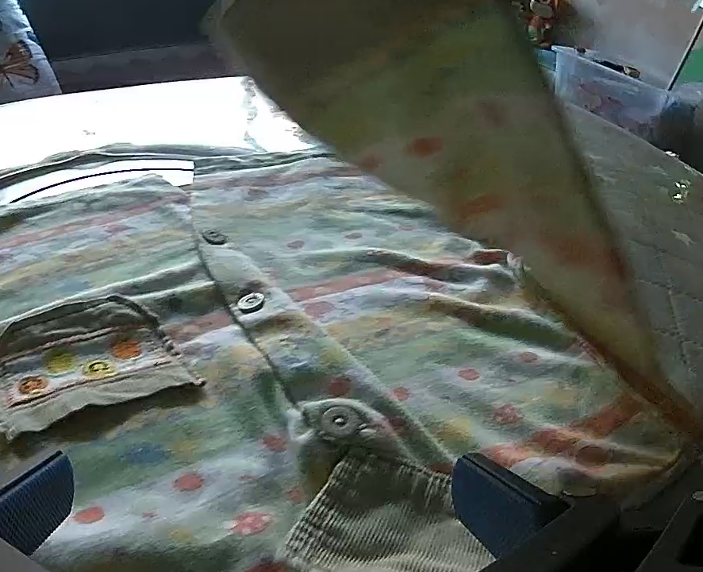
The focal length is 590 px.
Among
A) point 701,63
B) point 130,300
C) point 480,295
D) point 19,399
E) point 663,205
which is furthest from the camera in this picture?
point 701,63

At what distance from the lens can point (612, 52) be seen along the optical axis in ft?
5.80

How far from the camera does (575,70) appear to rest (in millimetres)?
1603

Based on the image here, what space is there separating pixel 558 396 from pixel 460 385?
0.144 feet

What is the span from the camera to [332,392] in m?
0.21

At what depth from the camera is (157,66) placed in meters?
1.73

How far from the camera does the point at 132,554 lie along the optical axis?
0.498 ft

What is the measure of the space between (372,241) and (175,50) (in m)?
1.69

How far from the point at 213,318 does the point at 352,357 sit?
0.07 m

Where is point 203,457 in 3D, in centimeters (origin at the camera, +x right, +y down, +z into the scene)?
(-5.0, 5.9, 19.1)

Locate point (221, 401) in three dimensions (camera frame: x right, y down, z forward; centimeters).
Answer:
(-4.8, 4.3, 21.4)

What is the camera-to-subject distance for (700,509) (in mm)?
82

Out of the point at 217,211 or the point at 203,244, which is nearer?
the point at 203,244

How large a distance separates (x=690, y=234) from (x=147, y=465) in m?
0.44

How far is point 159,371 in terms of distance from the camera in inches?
8.65

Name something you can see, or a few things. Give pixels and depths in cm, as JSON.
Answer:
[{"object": "shirt", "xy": [228, 328], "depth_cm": 25.6}]

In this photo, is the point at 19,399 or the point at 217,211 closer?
the point at 19,399

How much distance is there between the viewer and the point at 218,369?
228 millimetres
